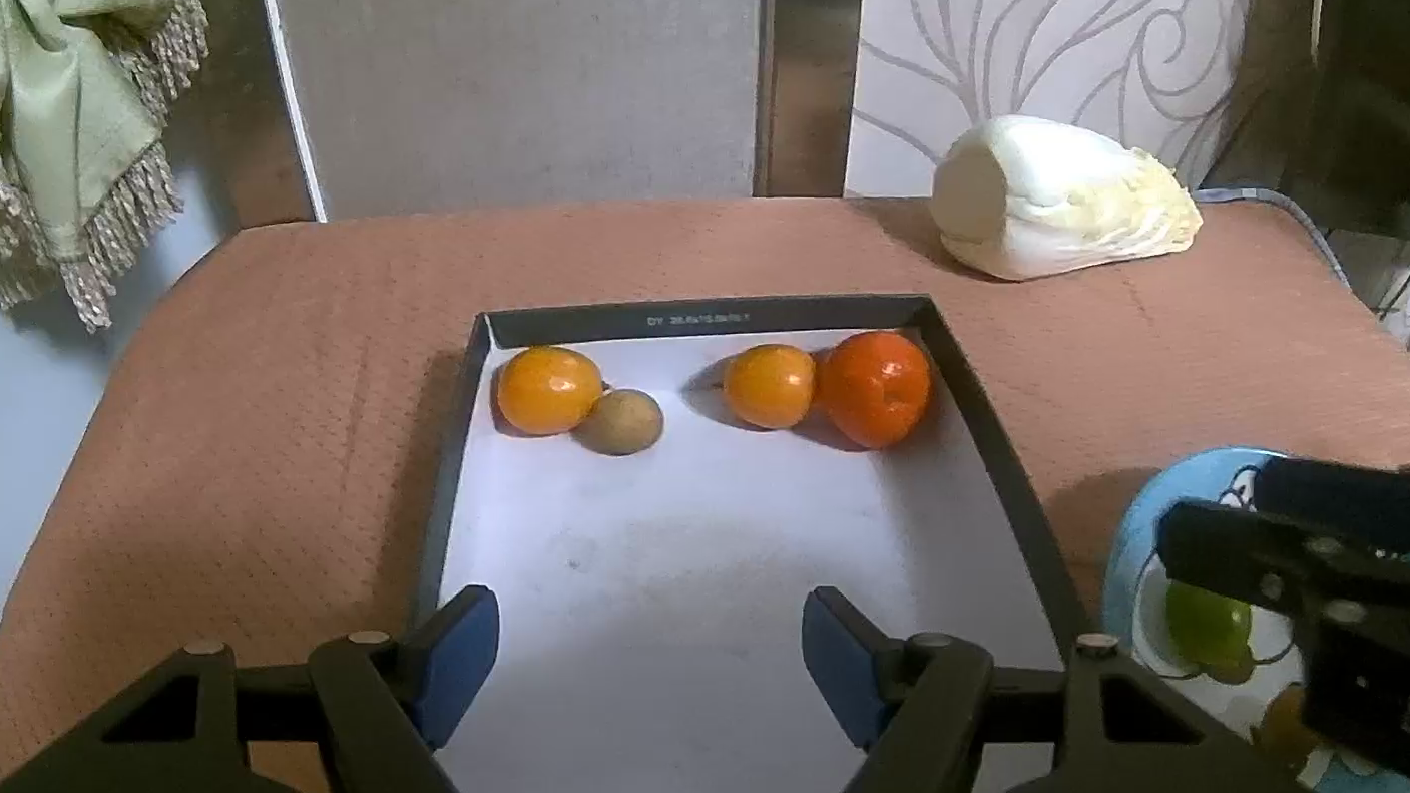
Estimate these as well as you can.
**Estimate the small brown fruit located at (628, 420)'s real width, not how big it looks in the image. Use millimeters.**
24 millimetres.

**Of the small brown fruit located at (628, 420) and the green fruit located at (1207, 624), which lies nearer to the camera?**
The green fruit.

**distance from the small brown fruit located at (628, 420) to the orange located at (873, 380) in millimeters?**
85 millimetres.

